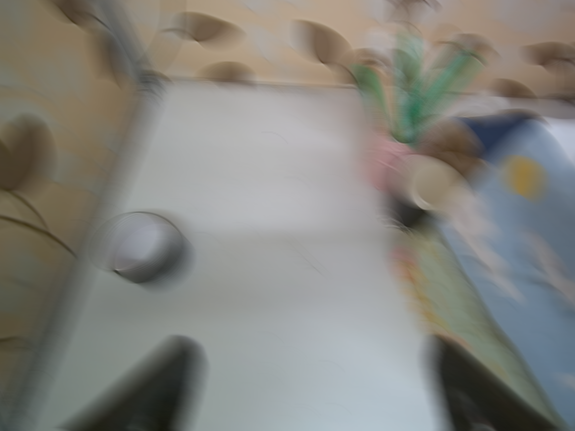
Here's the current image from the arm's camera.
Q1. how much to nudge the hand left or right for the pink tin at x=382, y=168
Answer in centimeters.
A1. Right: 12.5 cm

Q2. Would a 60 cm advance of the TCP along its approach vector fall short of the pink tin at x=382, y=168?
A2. No

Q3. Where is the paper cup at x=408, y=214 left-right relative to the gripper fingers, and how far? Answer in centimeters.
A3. Right: 14.8 cm

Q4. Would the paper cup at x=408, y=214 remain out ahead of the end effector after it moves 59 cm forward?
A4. No

